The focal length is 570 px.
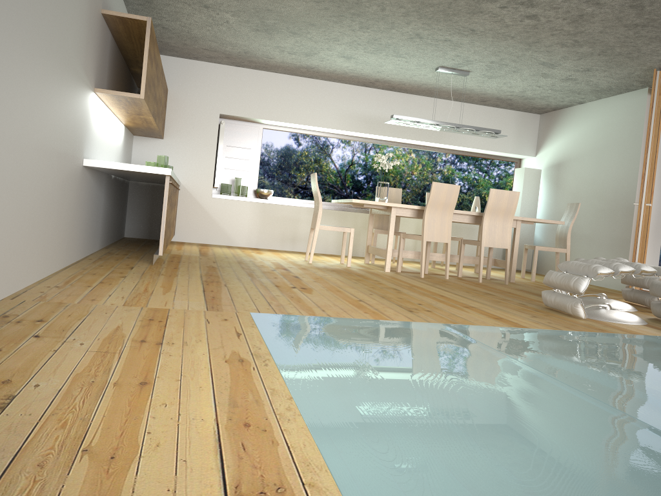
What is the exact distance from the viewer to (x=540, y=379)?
7.34 ft

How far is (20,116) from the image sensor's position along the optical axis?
2766mm

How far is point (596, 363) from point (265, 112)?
20.1ft

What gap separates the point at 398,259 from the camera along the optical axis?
6.42 m

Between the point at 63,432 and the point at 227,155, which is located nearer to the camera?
the point at 63,432

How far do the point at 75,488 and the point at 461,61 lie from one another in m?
6.28

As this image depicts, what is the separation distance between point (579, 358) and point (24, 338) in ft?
7.83

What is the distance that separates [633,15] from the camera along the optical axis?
4.73 m

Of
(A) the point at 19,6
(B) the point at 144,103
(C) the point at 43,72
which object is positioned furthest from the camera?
(B) the point at 144,103

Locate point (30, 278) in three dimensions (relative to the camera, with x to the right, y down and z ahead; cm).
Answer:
(-168, 27, 320)

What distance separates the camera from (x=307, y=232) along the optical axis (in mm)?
8157

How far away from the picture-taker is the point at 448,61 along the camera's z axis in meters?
6.57

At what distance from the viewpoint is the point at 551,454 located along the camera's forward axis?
147 centimetres

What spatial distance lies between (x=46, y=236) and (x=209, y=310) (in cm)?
126

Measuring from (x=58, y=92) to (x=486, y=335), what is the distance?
2.86 meters

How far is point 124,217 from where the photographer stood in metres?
7.43

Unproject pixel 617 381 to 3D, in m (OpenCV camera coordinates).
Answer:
(1.17, 0.61, 2.33)

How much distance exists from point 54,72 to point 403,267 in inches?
189

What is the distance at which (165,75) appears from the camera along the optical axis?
7.60m

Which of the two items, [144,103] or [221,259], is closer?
[144,103]

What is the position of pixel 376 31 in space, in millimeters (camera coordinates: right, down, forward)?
(465, -2010, 5767)

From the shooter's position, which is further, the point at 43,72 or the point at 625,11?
the point at 625,11

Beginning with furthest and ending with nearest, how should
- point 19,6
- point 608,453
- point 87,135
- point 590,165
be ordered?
point 590,165 → point 87,135 → point 19,6 → point 608,453
